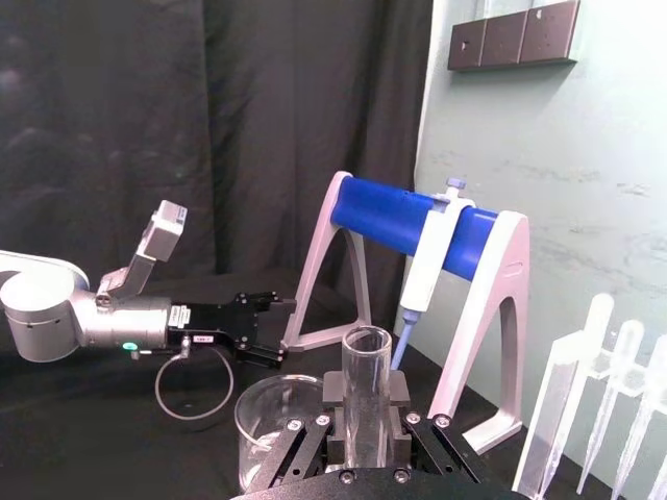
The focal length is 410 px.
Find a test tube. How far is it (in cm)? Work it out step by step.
Position in the image: (367, 344)
Endpoints: (344, 396), (389, 396)
Span in pixels = 389 - 344 = 45 px
Physical span ≈ 1.5 cm
Depth = focal length · physical span / span in pixels = 410 · 1.5 / 45 = 13.7 cm
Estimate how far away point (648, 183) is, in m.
0.62
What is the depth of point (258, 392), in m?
0.35
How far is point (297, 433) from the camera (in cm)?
12.8
